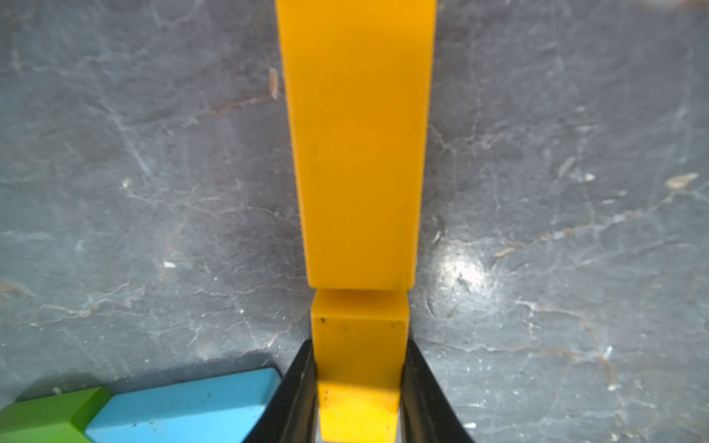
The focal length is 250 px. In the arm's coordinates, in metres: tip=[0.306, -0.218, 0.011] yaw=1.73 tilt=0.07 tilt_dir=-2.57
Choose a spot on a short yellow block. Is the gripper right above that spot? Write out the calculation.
Short yellow block: at (358, 329)
Where the gripper would land: (357, 354)
Gap right in the picture ~ 0.001 m
Gap up in the picture ~ 0.023 m
Picture right, in the arm's axes = (cos(yaw), sin(yaw)) = (cos(1.73), sin(1.73)) = (-0.159, 0.987)
Picture up, in the arm's axes = (-sin(yaw), cos(yaw)) = (-0.987, -0.159)
Move = gap right * picture right + gap up * picture up = 0.001 * (-0.159, 0.987) + 0.023 * (-0.987, -0.159) = (-0.023, -0.003) m
New position = tip + move = (0.306, -0.218) + (-0.023, -0.003) = (0.283, -0.221) m
Distance to move = sqrt((-0.023)**2 + (-0.003)**2) = 0.023 m
Lined up (within 0.02 m)? 0.023 >= 0.02, so no
